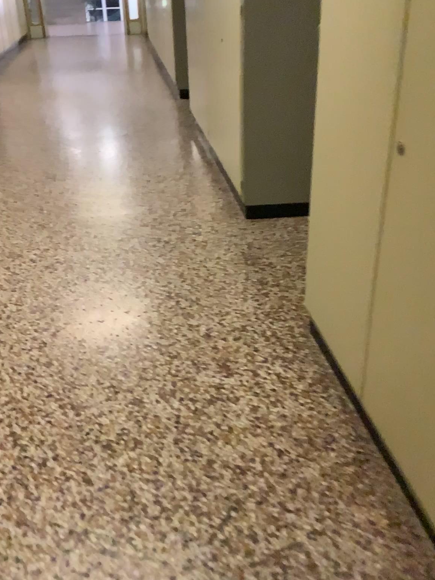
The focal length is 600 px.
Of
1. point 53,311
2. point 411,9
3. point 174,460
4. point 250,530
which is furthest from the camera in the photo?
point 53,311

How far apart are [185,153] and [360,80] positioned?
342 centimetres

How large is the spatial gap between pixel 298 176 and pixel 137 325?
1.45m

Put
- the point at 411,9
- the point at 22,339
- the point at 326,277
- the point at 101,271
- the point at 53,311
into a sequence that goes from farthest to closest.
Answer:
1. the point at 101,271
2. the point at 53,311
3. the point at 22,339
4. the point at 326,277
5. the point at 411,9

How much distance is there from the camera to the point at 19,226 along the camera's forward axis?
12.0 feet

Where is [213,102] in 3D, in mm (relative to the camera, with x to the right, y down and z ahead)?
(-24, -1269, 4042)

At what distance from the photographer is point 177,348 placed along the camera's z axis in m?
2.44

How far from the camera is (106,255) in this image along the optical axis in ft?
10.7

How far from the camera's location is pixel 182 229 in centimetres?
356

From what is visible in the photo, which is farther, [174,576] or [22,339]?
[22,339]

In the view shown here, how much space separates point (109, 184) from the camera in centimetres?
431

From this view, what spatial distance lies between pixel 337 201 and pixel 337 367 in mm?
602

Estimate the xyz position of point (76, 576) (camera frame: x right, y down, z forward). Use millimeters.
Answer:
(-362, 733, 1527)

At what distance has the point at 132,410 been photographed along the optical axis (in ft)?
6.89

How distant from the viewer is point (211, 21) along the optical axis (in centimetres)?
389

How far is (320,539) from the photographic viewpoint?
1595 millimetres

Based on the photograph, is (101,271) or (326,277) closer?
(326,277)

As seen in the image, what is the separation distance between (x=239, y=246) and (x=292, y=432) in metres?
1.53

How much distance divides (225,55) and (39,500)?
283 centimetres

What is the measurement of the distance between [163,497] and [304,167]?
224 cm

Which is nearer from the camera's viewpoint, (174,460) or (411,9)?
(411,9)

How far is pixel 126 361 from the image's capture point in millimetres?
2364

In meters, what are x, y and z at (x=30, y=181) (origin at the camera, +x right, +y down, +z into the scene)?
(-1.38, -0.80, 4.40)
